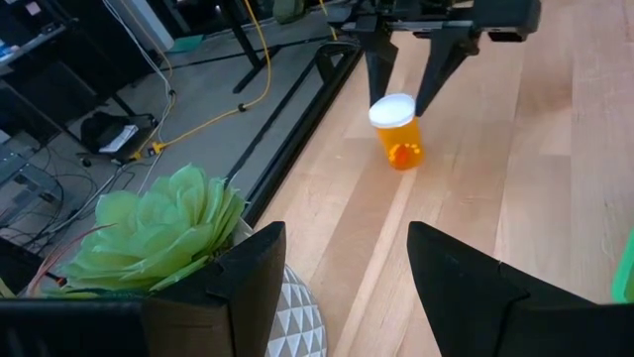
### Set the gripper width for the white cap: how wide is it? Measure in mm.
43 millimeters

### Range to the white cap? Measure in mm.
306 millimeters

